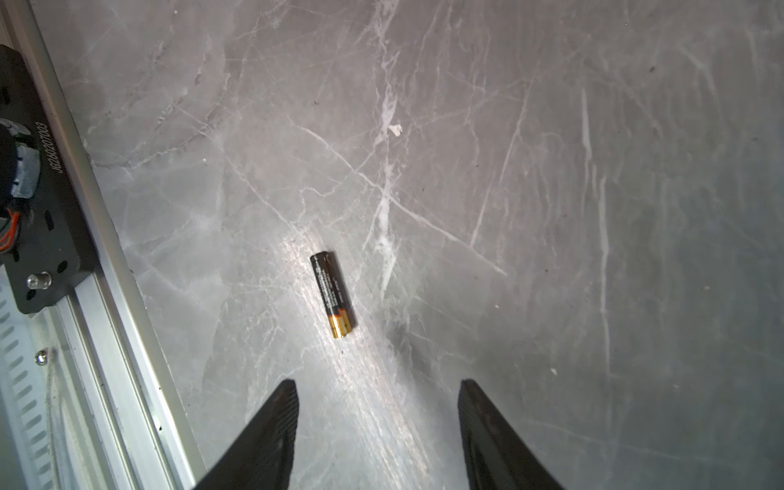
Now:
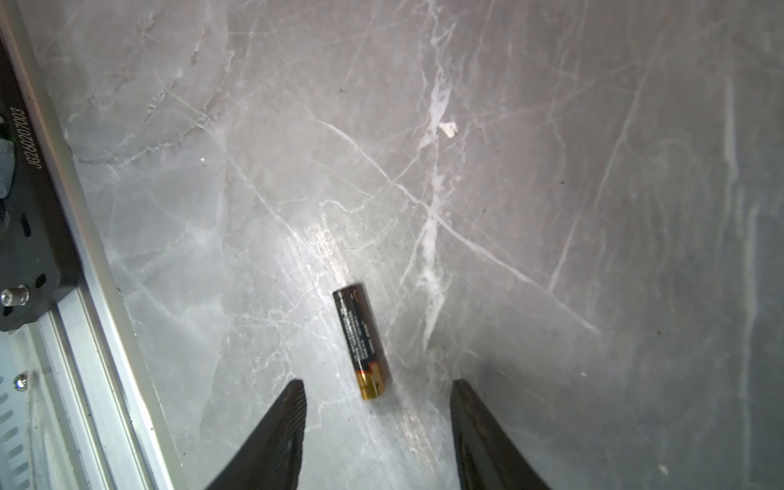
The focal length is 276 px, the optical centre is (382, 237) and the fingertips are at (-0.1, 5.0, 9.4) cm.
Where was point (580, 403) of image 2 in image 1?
[495, 328]
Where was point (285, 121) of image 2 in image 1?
[271, 127]
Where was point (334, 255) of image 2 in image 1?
[311, 230]
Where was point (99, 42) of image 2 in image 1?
[115, 67]
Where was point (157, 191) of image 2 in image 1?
[165, 187]
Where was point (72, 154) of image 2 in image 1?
[90, 159]
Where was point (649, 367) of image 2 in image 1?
[541, 297]
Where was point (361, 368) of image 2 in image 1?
[333, 313]
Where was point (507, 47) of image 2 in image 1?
[436, 69]
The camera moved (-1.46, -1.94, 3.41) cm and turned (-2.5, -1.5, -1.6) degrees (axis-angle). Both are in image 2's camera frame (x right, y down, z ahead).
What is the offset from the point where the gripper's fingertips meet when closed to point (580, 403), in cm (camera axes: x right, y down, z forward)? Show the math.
Match in image 1: (495, 328)
Lens distortion: small
Corrected for the turn = (495, 328) rotated by (2.5, 1.5, 1.6) degrees = (499, 319)
Parallax in y = 319 - 403 = -84 px
Pixels from centre = 319 - 237 = 82 px
Depth = (focal length · move down - pixels from centre · move ahead) / parallax = (276 · (-1.94) - 82 · 3.41) / (-84) = (-535.44 - 279.62) / (-84) = -815.06 / (-84) = 9.7 cm
Right of the camera ≈ 7.0 cm
Down from the camera ≈ 5.5 cm
Offset = (right, down, depth) - fingertips = (7.0, 5.5, 9.7) - (-0.1, 5.0, 9.4) = (7.1, 0.5, 0.3) cm
Would the fingertips close on that exact spot? no
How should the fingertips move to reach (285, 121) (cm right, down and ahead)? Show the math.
Match in image 1: (271, 127)
Lens distortion: small, but non-square pixels can throw off triangulation
Depth by eye ≈ 13.4 cm
Right of the camera ≈ -4.7 cm
Down from the camera ≈ -5.3 cm
Offset = (right, down, depth) - fingertips = (-4.7, -5.3, 13.4) - (-0.1, 5.0, 9.4) = (-4.6, -10.3, 4.0) cm
Would the fingertips close on that exact spot? no
